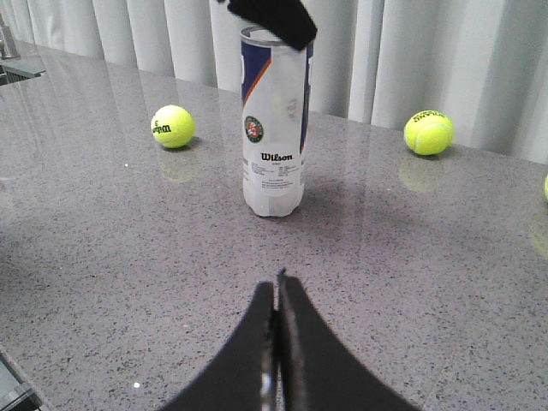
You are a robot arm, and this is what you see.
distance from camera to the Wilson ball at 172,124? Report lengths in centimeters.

65.5 cm

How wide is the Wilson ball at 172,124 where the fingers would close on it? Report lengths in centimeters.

6.7 cm

